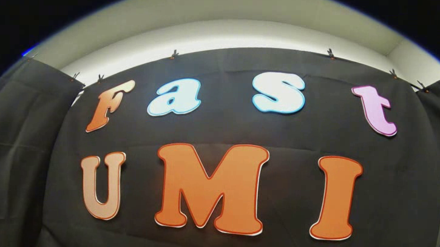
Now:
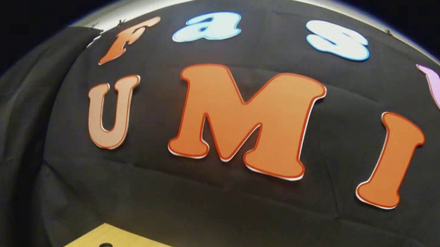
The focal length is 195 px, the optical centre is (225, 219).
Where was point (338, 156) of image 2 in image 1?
[288, 208]
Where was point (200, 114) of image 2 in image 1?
[176, 190]
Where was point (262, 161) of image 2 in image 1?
[228, 224]
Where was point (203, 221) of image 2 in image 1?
out of view
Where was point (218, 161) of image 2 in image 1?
[195, 228]
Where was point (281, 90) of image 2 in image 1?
[235, 161]
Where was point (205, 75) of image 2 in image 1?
[177, 154]
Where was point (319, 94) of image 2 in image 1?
[264, 158]
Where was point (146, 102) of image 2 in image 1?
[132, 177]
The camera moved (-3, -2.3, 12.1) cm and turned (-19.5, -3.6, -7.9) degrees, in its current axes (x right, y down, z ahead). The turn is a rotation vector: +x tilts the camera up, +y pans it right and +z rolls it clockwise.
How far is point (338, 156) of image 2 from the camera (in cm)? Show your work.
Match in image 1: (288, 208)
Lens distortion: too large to triangulate
Depth ≈ 38.7 cm
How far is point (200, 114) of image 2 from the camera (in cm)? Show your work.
Match in image 1: (176, 190)
Lens distortion: too large to triangulate
Depth ≈ 41.9 cm
